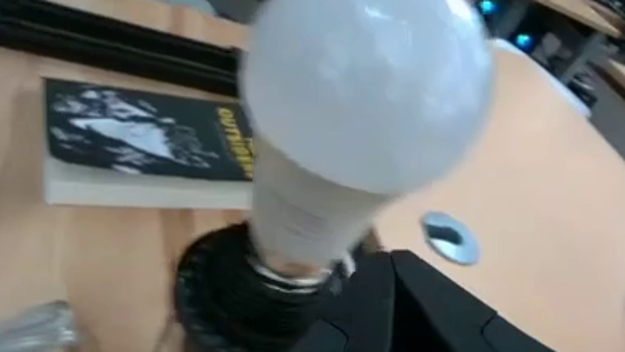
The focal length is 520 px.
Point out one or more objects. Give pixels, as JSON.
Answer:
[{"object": "black socket", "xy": [227, 307]}]

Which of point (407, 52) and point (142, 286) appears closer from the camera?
point (407, 52)

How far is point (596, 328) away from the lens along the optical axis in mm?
566

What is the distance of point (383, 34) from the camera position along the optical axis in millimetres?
131

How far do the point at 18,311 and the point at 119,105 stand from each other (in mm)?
210

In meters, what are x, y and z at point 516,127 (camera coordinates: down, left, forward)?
(-0.086, -0.365, 0.908)

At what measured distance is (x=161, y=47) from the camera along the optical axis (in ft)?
1.890

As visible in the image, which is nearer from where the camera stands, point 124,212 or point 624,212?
point 124,212

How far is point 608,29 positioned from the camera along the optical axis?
2319mm

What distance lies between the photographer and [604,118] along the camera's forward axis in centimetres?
322.6

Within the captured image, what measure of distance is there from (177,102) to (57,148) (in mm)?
139

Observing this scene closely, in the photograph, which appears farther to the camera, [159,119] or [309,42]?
[159,119]

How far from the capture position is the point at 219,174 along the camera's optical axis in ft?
1.507

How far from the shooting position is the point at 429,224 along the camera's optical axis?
0.571m

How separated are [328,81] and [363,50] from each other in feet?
0.039

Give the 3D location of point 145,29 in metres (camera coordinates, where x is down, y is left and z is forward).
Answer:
(-0.159, 0.180, 0.583)

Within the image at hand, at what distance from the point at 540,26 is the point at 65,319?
284.3 centimetres

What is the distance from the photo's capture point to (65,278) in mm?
359
